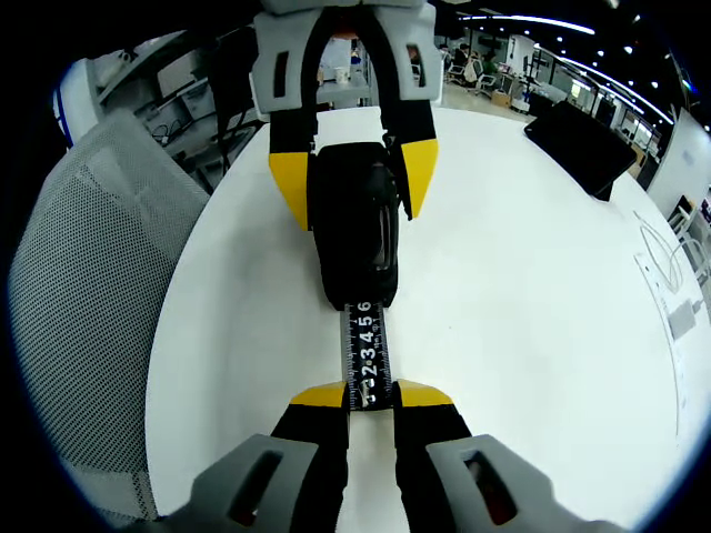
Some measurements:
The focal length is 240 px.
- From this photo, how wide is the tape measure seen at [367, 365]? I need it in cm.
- about 2.3 cm
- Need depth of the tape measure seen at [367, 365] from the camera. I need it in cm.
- about 11.9 cm
